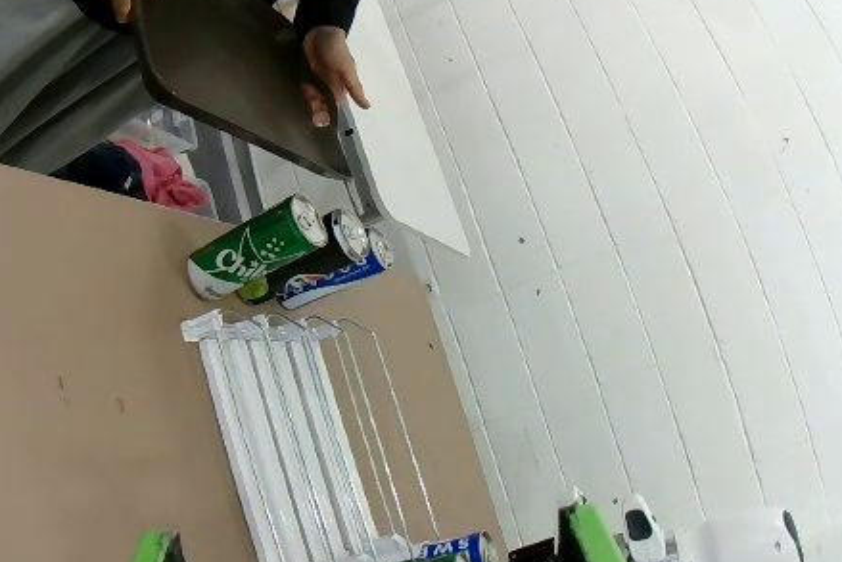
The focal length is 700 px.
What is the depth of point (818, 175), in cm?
182.7
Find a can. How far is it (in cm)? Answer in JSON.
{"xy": [290, 231], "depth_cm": 58.1}
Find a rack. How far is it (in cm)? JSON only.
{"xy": [304, 390], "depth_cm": 73.2}
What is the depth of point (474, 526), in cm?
107.1
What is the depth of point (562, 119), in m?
2.13
